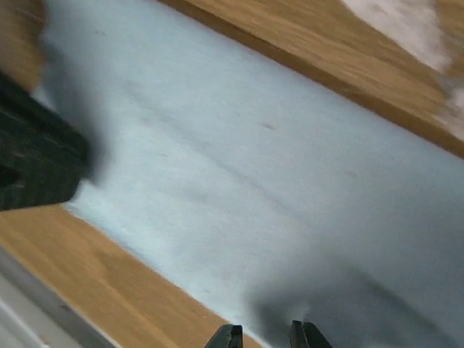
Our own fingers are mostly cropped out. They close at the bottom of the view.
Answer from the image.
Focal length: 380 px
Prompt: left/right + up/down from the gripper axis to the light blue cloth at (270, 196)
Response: 0.001 m right and 0.037 m up

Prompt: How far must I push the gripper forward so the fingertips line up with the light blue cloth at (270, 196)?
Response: 0.009 m

